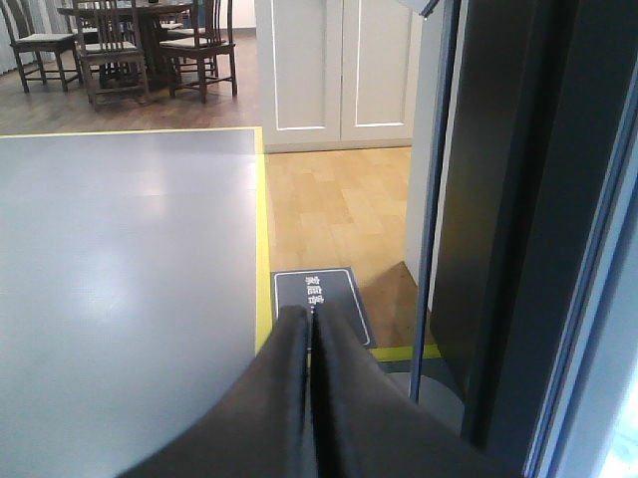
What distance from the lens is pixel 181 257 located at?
196.3cm

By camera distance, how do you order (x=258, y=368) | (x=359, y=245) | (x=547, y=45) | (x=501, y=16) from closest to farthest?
(x=258, y=368) < (x=547, y=45) < (x=501, y=16) < (x=359, y=245)

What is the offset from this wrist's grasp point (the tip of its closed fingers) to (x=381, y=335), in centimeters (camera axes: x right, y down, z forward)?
(22.5, 33.1, 139.8)

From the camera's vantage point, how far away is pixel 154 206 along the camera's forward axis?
2.40 meters

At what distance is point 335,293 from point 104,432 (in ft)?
2.69

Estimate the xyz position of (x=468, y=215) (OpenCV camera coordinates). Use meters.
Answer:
(0.375, -0.007, 1.153)

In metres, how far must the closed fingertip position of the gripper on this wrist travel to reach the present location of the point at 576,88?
0.25

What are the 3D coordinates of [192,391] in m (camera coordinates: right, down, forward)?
(-0.314, 0.473, 1.341)

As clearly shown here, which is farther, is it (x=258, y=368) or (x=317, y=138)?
(x=317, y=138)

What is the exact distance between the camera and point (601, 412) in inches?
14.07

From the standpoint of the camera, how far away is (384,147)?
3.07 metres

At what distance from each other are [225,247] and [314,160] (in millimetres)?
1068

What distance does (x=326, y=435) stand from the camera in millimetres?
84

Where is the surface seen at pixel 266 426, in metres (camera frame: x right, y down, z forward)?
(-0.006, 0.028, 0.067)

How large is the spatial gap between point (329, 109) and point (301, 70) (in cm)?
28.6

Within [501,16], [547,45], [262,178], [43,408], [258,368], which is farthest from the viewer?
[262,178]

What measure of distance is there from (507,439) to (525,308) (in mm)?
128

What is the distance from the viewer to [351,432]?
66 millimetres

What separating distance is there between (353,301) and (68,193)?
5.608 feet

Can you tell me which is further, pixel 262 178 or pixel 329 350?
pixel 262 178

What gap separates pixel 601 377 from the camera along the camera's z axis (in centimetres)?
34.7

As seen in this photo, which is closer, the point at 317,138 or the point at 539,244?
the point at 539,244

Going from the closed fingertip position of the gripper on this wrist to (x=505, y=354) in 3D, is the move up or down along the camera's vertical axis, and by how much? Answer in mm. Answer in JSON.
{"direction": "down", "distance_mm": 74}

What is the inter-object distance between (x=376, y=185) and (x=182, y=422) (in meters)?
1.62

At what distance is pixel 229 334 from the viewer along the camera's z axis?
1.54 meters

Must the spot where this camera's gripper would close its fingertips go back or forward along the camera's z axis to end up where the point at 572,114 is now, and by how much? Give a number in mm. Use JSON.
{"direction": "forward", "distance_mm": 169}

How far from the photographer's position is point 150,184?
264.4 centimetres
